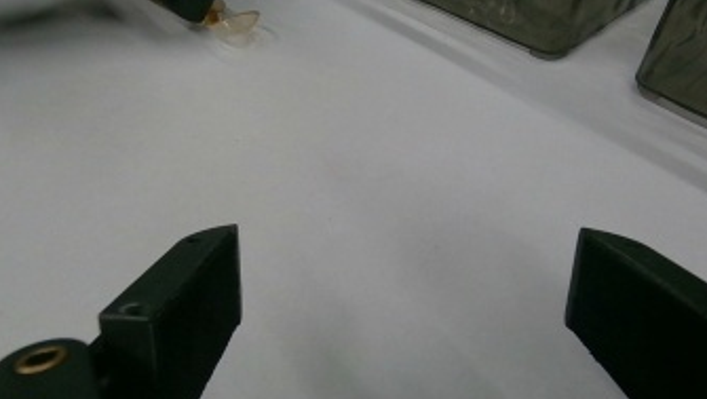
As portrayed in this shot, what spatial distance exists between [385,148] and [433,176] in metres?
0.025

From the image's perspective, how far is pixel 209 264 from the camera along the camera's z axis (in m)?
0.079

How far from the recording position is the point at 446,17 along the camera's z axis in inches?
9.85

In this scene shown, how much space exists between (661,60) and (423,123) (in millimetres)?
96

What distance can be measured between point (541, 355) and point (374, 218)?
0.071 metres

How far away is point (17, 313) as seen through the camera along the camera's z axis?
158 mm

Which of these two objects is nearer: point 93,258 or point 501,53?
point 93,258

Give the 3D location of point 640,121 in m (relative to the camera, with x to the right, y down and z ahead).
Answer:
(0.115, -0.031, 0.183)

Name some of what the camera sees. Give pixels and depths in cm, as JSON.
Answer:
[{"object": "spoon", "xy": [237, 24], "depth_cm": 27.5}]

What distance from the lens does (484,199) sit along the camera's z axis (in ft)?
0.544

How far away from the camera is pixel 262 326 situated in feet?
0.470

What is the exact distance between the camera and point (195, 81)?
0.240 metres

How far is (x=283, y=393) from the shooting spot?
0.420 ft

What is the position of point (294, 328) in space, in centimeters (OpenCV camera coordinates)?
(-1.8, 4.0, 14.1)

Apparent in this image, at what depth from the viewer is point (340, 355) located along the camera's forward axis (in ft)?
0.438

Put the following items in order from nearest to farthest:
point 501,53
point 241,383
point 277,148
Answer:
point 241,383, point 277,148, point 501,53

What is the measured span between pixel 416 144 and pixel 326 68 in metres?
0.073

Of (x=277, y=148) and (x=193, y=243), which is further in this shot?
(x=277, y=148)
